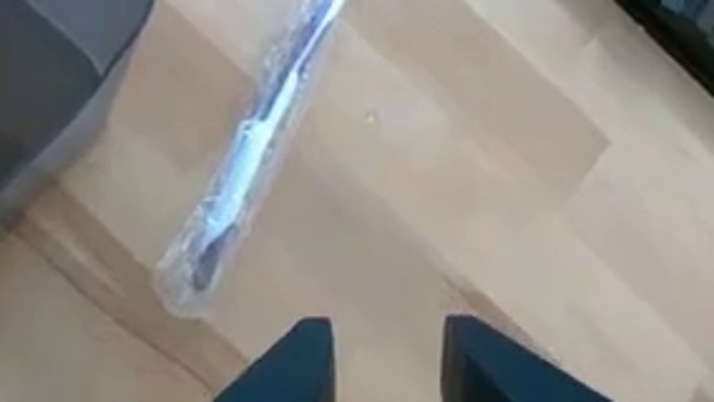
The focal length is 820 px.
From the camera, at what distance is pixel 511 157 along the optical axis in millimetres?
319

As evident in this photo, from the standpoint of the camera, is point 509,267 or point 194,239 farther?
point 509,267

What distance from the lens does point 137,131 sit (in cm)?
27.7

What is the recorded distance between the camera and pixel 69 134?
0.269 meters

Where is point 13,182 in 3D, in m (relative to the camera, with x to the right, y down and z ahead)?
(-0.111, -0.006, 0.261)

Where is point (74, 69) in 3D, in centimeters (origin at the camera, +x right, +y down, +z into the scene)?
(-9.6, -4.5, 27.4)

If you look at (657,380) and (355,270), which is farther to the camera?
(657,380)

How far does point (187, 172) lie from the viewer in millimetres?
279

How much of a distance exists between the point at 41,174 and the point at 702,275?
0.254 m

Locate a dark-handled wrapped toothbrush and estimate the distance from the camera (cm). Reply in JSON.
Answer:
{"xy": [277, 91], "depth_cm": 29.0}

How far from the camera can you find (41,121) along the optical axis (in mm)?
267

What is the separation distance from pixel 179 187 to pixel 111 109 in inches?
1.38

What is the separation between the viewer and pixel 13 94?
0.873 ft

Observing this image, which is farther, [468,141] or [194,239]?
[468,141]

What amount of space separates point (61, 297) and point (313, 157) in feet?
0.322

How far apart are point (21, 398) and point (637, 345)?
22.2cm

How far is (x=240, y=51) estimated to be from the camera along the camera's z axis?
0.295 metres

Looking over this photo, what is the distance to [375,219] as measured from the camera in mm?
297
